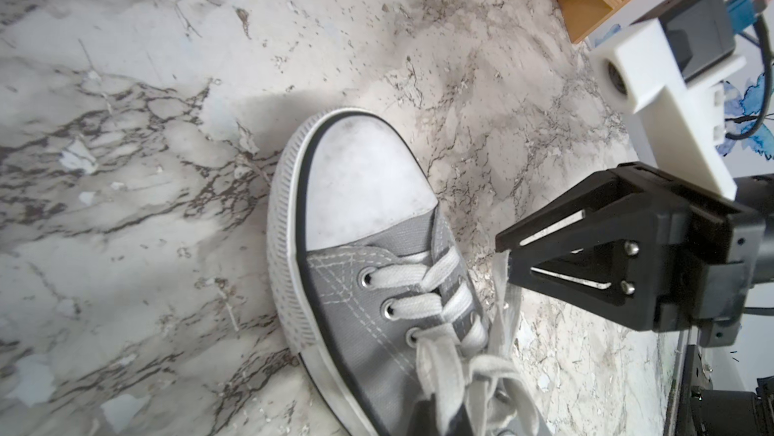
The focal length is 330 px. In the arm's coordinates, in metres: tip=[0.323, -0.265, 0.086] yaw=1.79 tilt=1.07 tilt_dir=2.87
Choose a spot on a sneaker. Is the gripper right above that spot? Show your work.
Sneaker: pixel (373, 289)
Where the gripper would land: (351, 408)
Error right in the picture ≈ -0.002 m
Error up in the picture ≈ 0.040 m
Picture right, in the arm's axes = (cos(yaw), sin(yaw)) = (cos(1.79), sin(1.79)) = (-0.217, 0.976)
Picture up, in the arm's axes = (-sin(yaw), cos(yaw)) = (-0.976, -0.217)
Move = error right * picture right + error up * picture up = -0.002 * (-0.217, 0.976) + 0.040 * (-0.976, -0.217) = (-0.039, -0.011) m
New position = tip + move = (0.323, -0.265) + (-0.039, -0.011) = (0.284, -0.276) m
Length of the move = sqrt((-0.039)^2 + (-0.011)^2) = 0.041 m
Lined up (within 0.02 m)? 0.041 >= 0.02, so no
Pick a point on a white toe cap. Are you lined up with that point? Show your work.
White toe cap: pixel (366, 190)
Where the gripper would land: (351, 408)
Error right in the picture ≈ -0.013 m (as if seen from straight overhead; perspective puts the point's pixel right of the landing spot)
Error up in the picture ≈ 0.076 m
Picture right, in the arm's axes = (cos(yaw), sin(yaw)) = (cos(1.79), sin(1.79)) = (-0.217, 0.976)
Picture up, in the arm's axes = (-sin(yaw), cos(yaw)) = (-0.976, -0.217)
Move = error right * picture right + error up * picture up = -0.013 * (-0.217, 0.976) + 0.076 * (-0.976, -0.217) = (-0.071, -0.029) m
New position = tip + move = (0.323, -0.265) + (-0.071, -0.029) = (0.252, -0.294) m
Length of the move = sqrt((-0.071)^2 + (-0.029)^2) = 0.077 m
Lined up (within 0.02 m)? 0.077 >= 0.02, so no
